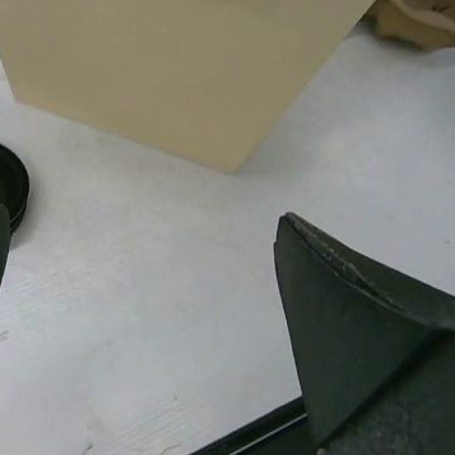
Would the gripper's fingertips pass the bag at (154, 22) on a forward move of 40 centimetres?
Yes.

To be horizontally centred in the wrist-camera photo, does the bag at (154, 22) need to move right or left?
Right.

